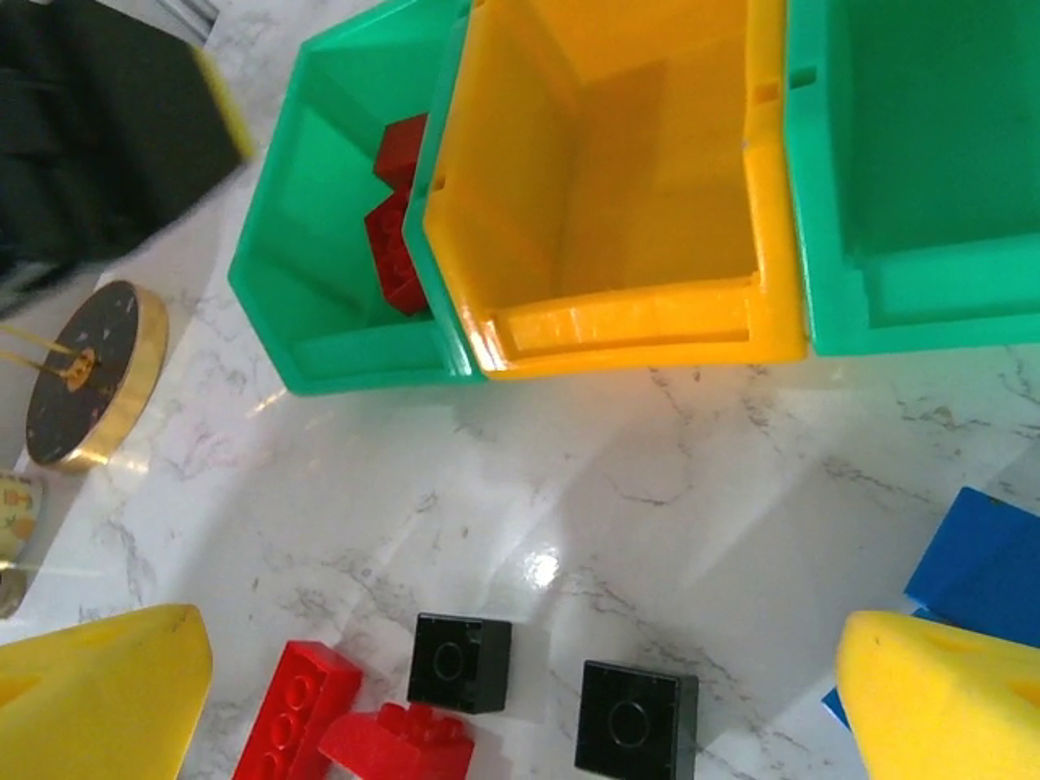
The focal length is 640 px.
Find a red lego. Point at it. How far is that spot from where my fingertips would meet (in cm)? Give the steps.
Where the fingertips would meet: pixel (523, 642), depth ≈ 9.3 cm
Red lego: pixel (398, 743), depth ≈ 22.1 cm
Ahead = object depth − fingertip depth = 22.1 − 9.3 = 12.8 cm
Right of the fingertips ≈ -4.3 cm
Down from the fingertips ≈ 8.5 cm
Straight-line distance = √(ahead² + right² + down²) = √(12.8² + (-4.3)² + 8.5²) = 16.0 cm
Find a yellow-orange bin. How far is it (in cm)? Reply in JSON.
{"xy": [611, 223], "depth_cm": 28.1}
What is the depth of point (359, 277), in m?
0.352
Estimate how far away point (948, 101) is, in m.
0.222
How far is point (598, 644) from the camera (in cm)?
22.7
